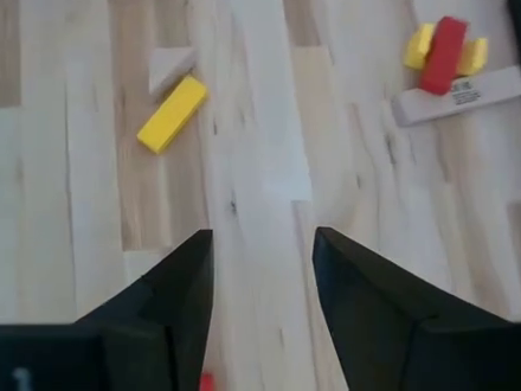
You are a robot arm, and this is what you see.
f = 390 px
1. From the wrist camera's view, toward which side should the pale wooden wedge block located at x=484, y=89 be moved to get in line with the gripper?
left
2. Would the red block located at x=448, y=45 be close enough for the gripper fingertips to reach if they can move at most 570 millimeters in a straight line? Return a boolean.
true
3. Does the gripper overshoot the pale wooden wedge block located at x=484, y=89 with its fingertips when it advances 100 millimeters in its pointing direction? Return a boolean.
false
